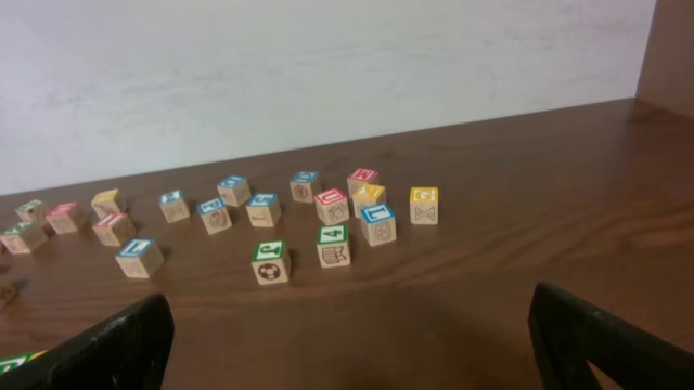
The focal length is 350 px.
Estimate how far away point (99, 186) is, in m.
0.60
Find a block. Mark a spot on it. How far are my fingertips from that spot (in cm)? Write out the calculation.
Where the fingertips would meet: at (342, 322), depth ~ 9.5 cm
Block: at (271, 263), depth ~ 33.2 cm
Ahead = object depth - fingertip depth = 33.2 - 9.5 = 23.7 cm
Right of the fingertips ~ -6.8 cm
Down from the fingertips ~ 3.2 cm
Distance = sqrt(ahead**2 + right**2 + down**2) = sqrt(23.7**2 + (-6.8)**2 + 3.2**2) = 24.9 cm
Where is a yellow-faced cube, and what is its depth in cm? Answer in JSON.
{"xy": [106, 204], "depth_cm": 48.4}
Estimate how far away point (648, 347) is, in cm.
6.0
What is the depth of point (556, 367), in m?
0.08
